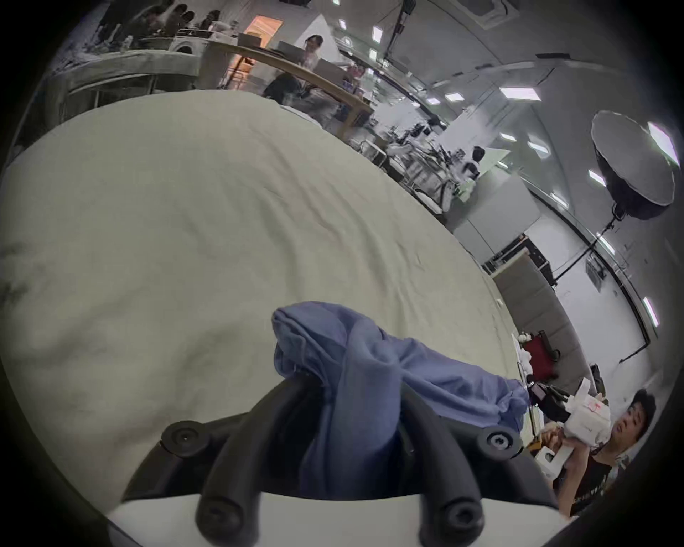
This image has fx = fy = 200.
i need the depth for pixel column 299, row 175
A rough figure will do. 35 centimeters
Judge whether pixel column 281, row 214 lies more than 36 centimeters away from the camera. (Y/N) N
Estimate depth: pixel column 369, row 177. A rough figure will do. 66 centimeters
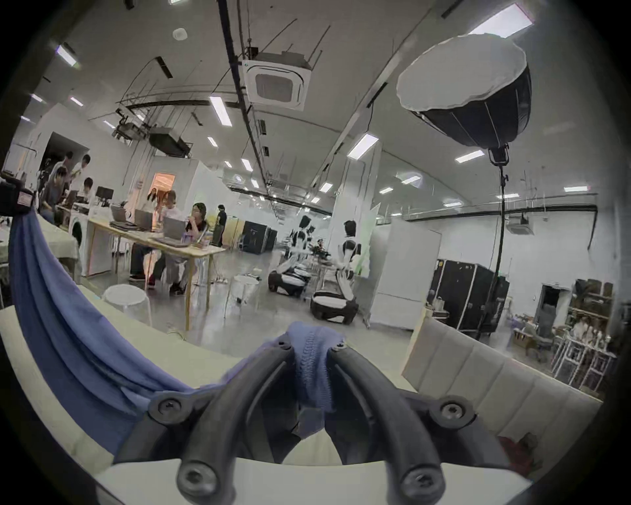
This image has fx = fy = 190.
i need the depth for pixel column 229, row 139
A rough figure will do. 662 centimeters
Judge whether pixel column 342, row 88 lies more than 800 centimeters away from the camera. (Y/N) N
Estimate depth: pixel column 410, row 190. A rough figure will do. 735 centimeters
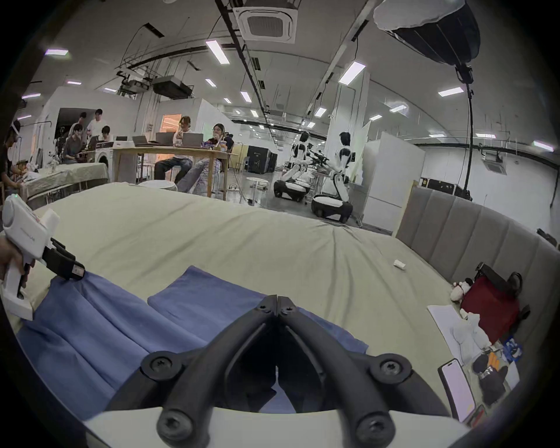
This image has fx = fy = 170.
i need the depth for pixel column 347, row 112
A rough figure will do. 452 centimeters
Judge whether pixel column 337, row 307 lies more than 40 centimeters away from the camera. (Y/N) N
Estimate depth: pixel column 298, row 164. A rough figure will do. 330 centimeters
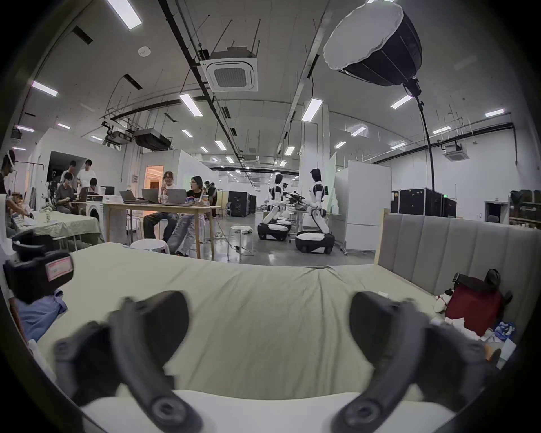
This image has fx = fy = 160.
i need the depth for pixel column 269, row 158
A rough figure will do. 889 centimeters
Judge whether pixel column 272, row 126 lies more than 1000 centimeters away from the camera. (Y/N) N
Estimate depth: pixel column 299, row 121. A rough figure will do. 630 centimeters
